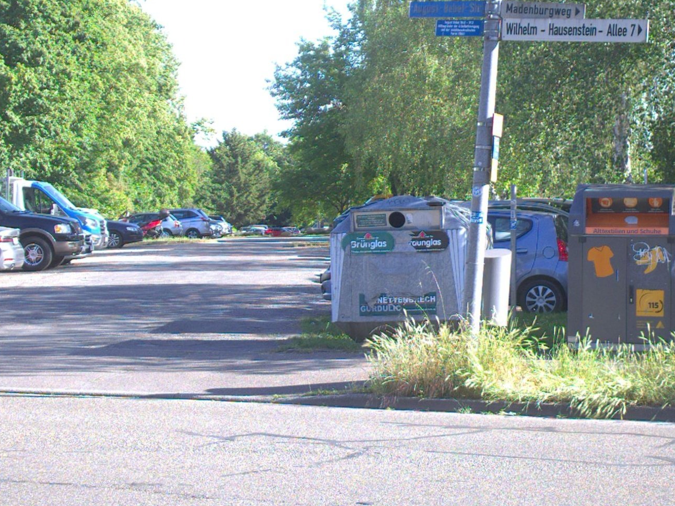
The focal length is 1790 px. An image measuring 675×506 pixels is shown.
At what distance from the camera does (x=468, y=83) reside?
5536cm

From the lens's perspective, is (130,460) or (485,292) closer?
(130,460)

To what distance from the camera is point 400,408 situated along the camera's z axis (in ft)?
50.6

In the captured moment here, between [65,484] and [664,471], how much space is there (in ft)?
12.4

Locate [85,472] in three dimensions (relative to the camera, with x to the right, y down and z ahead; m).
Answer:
(-1.52, 1.32, 10.86)

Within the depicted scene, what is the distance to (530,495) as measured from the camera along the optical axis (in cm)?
1002

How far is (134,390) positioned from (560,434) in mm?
4935

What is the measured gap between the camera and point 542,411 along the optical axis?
49.0 ft

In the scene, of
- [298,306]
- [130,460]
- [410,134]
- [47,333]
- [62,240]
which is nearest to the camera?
[130,460]

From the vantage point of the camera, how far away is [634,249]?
1823 centimetres

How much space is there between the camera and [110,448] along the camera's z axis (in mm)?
12317

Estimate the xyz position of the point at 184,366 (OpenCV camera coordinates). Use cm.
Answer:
(-158, 116, 1850)

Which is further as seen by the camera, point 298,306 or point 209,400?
point 298,306

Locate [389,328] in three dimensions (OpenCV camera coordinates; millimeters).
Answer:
(563, 808, 19248)

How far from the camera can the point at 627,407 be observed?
14668mm

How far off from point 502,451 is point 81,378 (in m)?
6.56

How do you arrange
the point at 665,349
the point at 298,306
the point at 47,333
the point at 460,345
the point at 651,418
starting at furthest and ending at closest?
the point at 298,306 → the point at 47,333 → the point at 665,349 → the point at 460,345 → the point at 651,418

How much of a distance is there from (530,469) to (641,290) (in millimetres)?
7210

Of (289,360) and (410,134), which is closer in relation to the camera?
(289,360)

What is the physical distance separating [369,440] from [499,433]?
113 cm

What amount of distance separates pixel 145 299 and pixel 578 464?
636 inches

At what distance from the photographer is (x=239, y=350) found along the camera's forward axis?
19.7 m

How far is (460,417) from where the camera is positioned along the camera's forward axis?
14863mm
